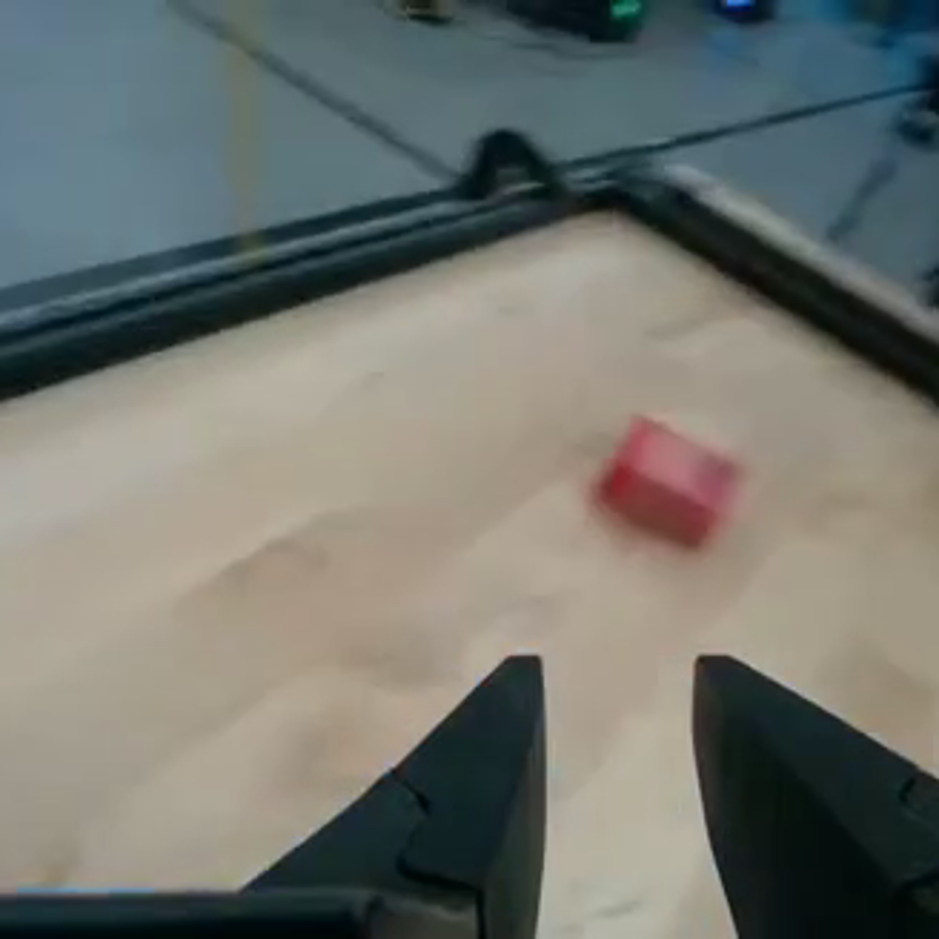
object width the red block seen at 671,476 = 5.3cm
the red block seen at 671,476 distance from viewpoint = 41.1cm
